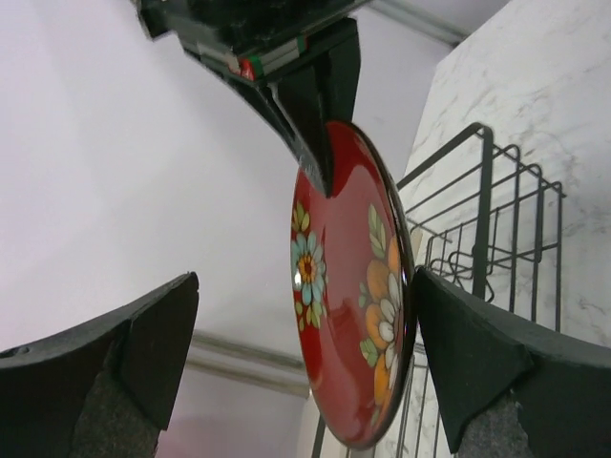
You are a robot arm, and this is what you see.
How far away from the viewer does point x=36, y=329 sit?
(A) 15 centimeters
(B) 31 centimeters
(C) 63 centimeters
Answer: (C)
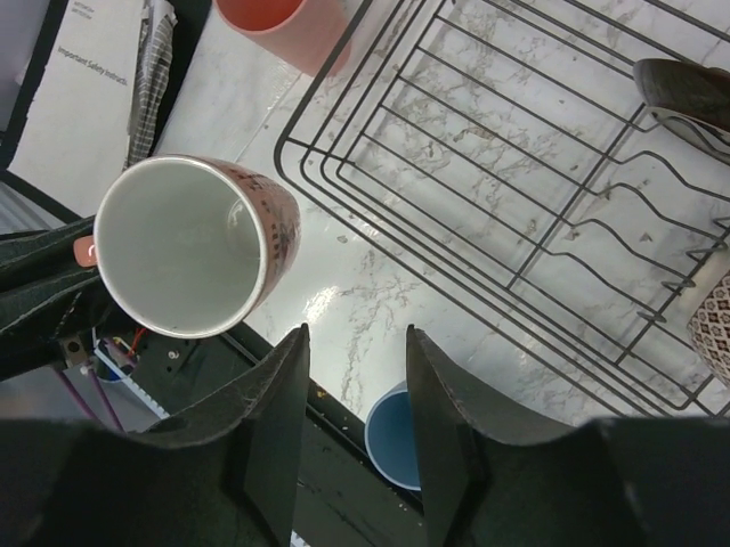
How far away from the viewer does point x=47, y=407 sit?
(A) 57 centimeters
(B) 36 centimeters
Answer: (A)
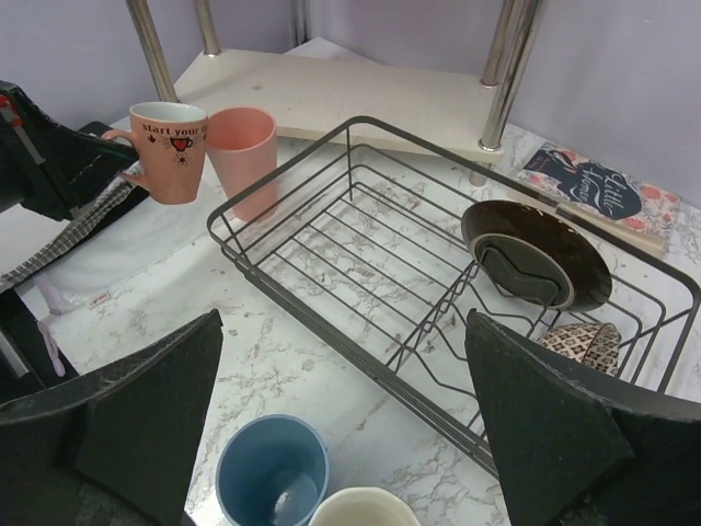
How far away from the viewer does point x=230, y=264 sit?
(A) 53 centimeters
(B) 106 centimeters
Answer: (A)
